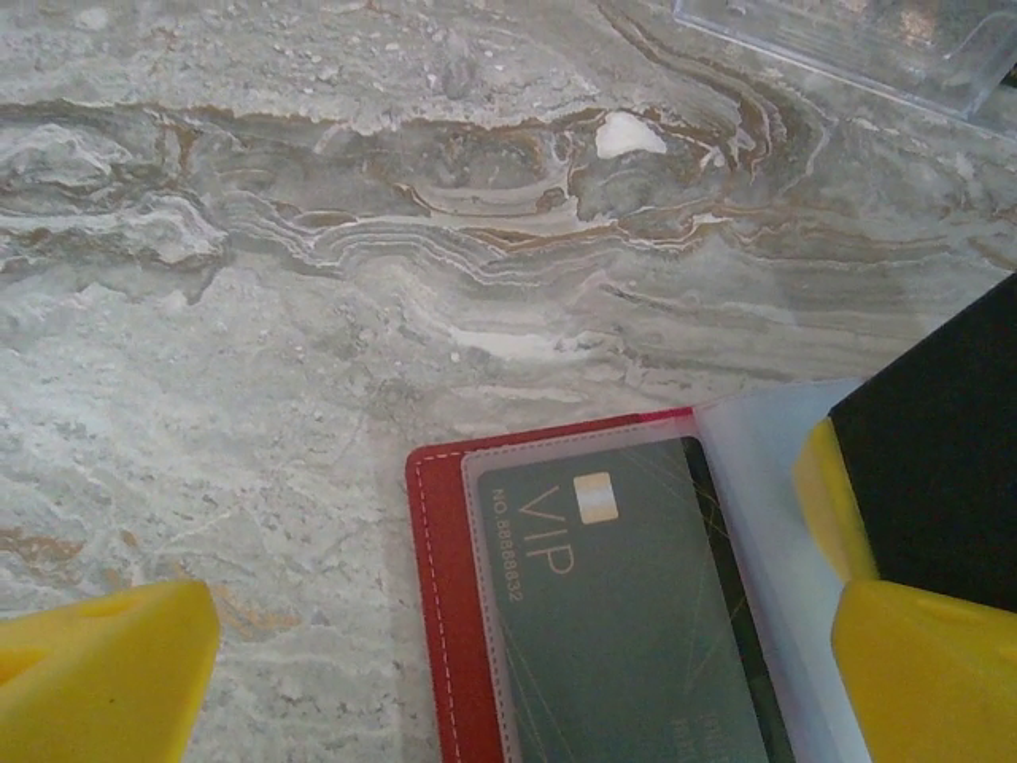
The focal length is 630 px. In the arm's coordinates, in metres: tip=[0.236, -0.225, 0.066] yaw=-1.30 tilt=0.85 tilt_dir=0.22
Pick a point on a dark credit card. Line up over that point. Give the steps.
Dark credit card: pixel (633, 655)
Where the gripper would land: (513, 625)
Error right in the picture: about 0.025 m
Error up in the picture: about -0.006 m
Picture right, in the arm's axes = (cos(yaw), sin(yaw)) = (cos(-1.30), sin(-1.30)) = (0.267, -0.964)
Picture up, in the arm's axes = (-sin(yaw), cos(yaw)) = (0.964, 0.267)
Move = error right * picture right + error up * picture up = 0.025 * (0.267, -0.964) + (-0.006) * (0.964, 0.267) = (0.001, -0.026) m
New position = tip + move = (0.236, -0.225) + (0.001, -0.026) = (0.237, -0.251) m
Distance to move = sqrt(0.001^2 + (-0.026)^2) = 0.026 m
Lined up before the move (within 0.02 m)? 0.026 >= 0.02, so no
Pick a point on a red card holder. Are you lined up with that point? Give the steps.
Red card holder: pixel (447, 568)
Where the gripper would land: (513, 625)
Error right in the picture: about -0.015 m
Error up in the picture: about 0.012 m
Picture right, in the arm's axes = (cos(yaw), sin(yaw)) = (cos(-1.30), sin(-1.30)) = (0.267, -0.964)
Picture up, in the arm's axes = (-sin(yaw), cos(yaw)) = (0.964, 0.267)
Move = error right * picture right + error up * picture up = -0.015 * (0.267, -0.964) + 0.012 * (0.964, 0.267) = (0.008, 0.018) m
New position = tip + move = (0.236, -0.225) + (0.008, 0.018) = (0.244, -0.207) m
Distance to move = sqrt(0.008^2 + 0.018^2) = 0.01970 m
Lined up (within 0.02 m)? 0.01970 < 0.02, so yes
